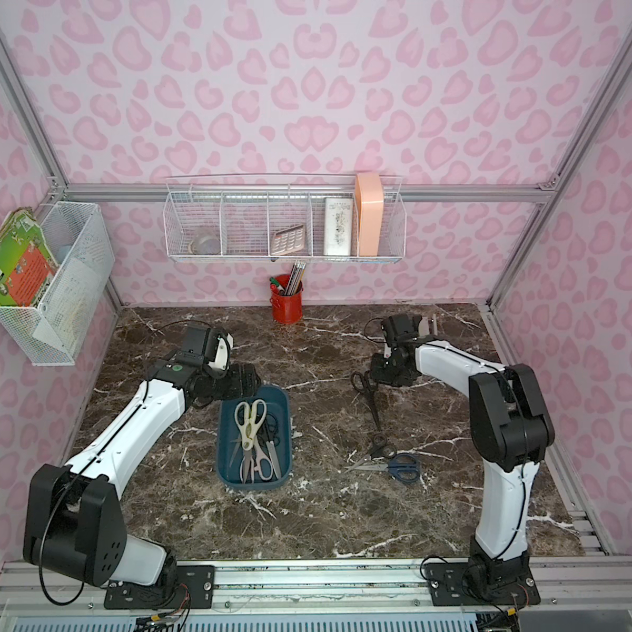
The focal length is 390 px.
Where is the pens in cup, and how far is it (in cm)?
(296, 276), 113.9 cm
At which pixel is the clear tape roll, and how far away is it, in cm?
(203, 245), 94.5 cm
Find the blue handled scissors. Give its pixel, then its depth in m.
(381, 457), 0.916 m
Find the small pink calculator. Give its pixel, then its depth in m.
(287, 240), 0.961 m
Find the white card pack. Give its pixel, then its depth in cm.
(338, 212), 93.4 cm
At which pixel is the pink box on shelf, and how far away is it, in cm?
(369, 196), 82.6 cm
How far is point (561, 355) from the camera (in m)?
0.997
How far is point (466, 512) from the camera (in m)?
0.838
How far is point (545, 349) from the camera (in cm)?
105.1
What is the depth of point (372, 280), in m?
1.215
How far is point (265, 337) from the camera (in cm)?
115.7
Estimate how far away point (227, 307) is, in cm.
123.6
